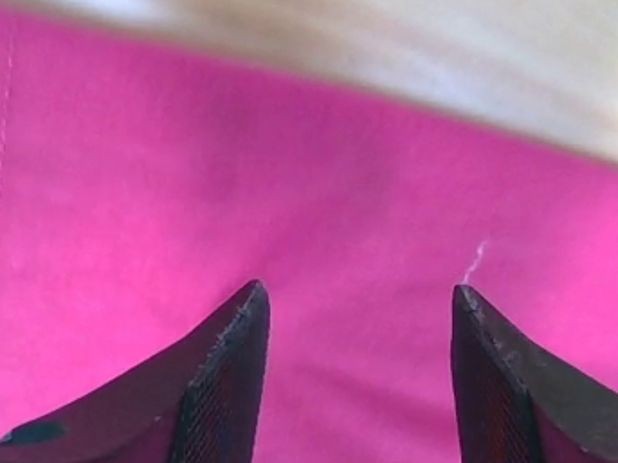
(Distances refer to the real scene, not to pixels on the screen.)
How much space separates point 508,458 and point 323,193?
10.0cm

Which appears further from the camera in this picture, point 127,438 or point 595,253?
point 595,253

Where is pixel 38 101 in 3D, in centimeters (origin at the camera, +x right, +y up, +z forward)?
(-6.0, 2.9, 16.1)

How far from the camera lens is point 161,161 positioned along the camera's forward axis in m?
0.170

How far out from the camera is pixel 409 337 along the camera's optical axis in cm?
20.0

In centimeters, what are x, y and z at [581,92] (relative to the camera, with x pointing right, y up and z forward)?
(6.9, 3.5, 17.3)

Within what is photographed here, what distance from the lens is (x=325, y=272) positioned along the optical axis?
187mm

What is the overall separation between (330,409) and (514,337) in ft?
0.351

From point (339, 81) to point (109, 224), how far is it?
6.6 cm

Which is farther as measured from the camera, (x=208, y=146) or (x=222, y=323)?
(x=208, y=146)

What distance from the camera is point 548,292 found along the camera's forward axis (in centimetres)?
19.9

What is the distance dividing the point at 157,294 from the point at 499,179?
0.094 m

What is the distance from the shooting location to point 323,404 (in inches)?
8.12

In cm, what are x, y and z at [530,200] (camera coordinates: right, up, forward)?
(6.0, 0.8, 18.5)

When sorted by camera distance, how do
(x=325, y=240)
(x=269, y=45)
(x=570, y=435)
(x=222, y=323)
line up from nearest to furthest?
(x=570, y=435) < (x=222, y=323) < (x=269, y=45) < (x=325, y=240)

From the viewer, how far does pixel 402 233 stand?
185 millimetres

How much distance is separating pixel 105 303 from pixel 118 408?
105mm

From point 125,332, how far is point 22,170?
5.0 cm

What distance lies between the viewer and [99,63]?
15.8 cm

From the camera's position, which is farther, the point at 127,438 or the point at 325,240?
the point at 325,240

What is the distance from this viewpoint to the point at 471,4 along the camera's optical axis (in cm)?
16.1

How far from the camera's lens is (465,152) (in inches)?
6.96

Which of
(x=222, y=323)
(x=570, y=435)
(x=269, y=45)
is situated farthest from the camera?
(x=269, y=45)
